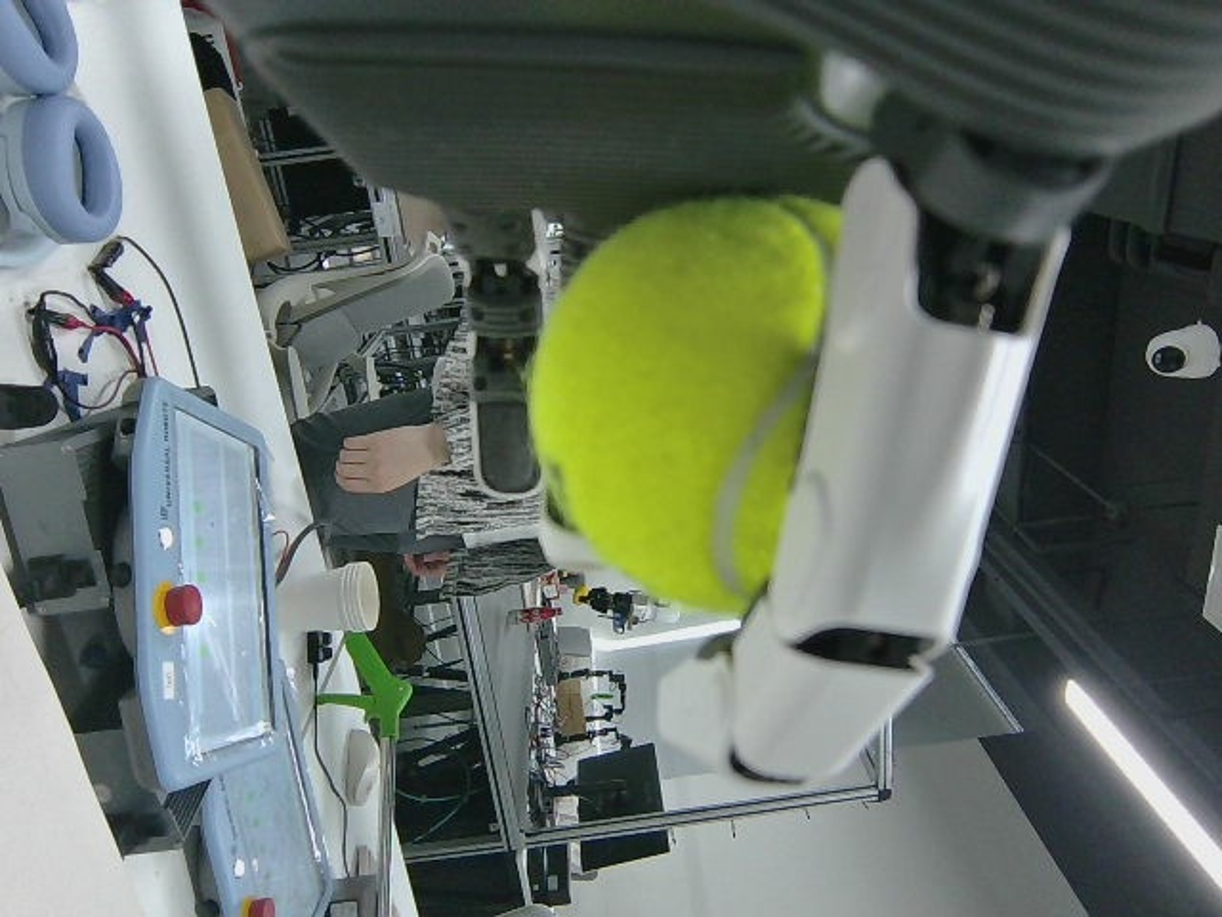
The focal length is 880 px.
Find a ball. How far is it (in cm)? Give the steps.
Pixel: (673, 371)
Edge pixels: (636, 579), (702, 201)
Size in pixels = √((702 - 636)² + (579 - 201)²) = 384 px
Actual size ≈ 4.7 cm
Depth = focal length · actual size / size in pixels = 880 · 4.7 / 384 = 10.8 cm
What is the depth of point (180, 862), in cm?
77.6
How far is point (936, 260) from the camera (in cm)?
7.3
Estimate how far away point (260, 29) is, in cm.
7.7
